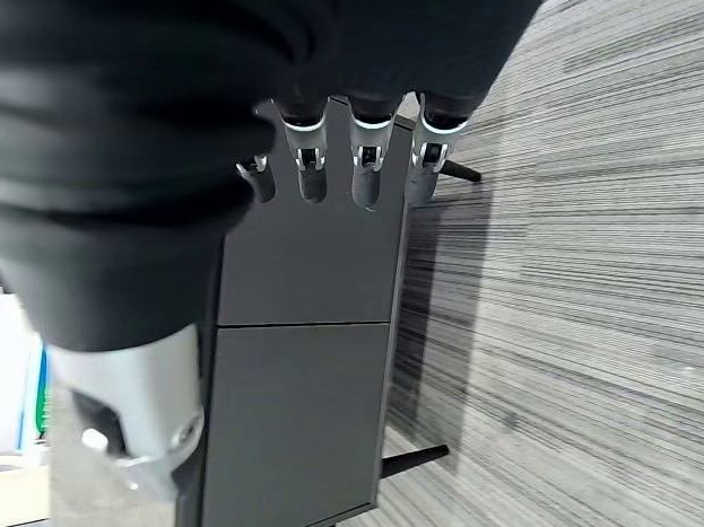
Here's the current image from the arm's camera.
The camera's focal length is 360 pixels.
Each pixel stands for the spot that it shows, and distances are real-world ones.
(1) Measure the straight-line distance from point (615, 147) to point (635, 439).
Solution: 476 millimetres
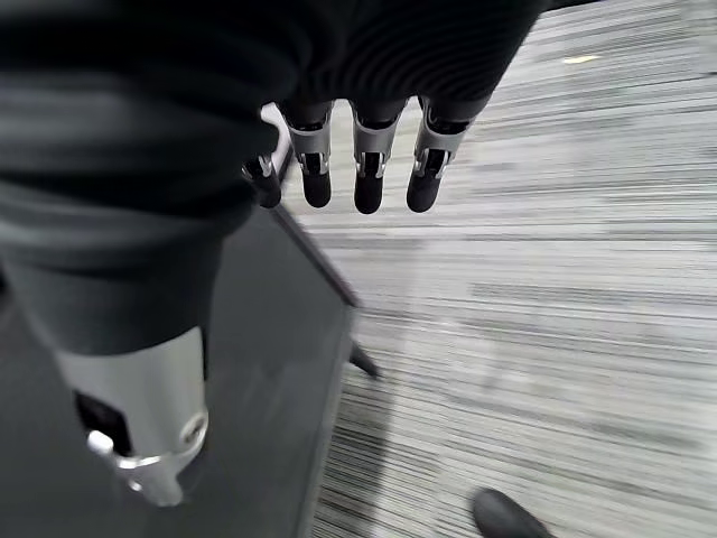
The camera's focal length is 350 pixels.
(2) Measure the straight-line distance from point (149, 331) to point (691, 328).
Solution: 749 millimetres
